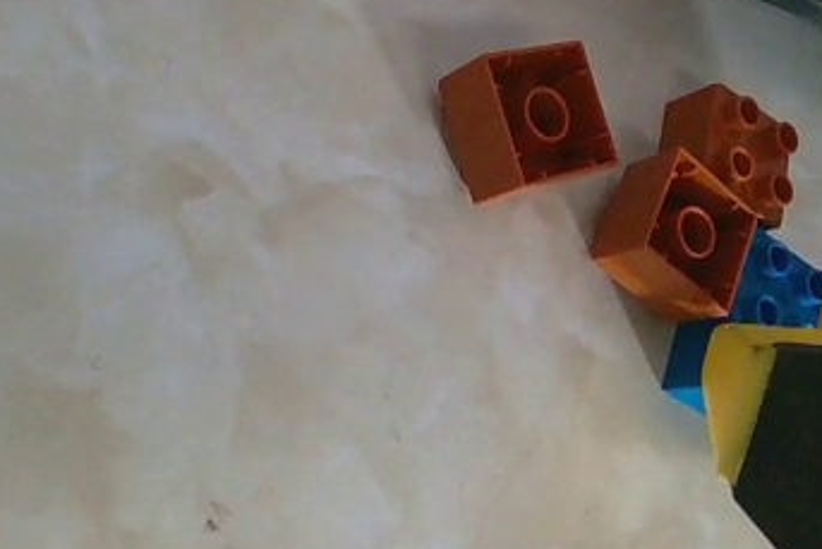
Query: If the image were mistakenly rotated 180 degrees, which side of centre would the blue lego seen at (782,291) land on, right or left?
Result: left
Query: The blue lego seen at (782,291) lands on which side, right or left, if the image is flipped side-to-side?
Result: left
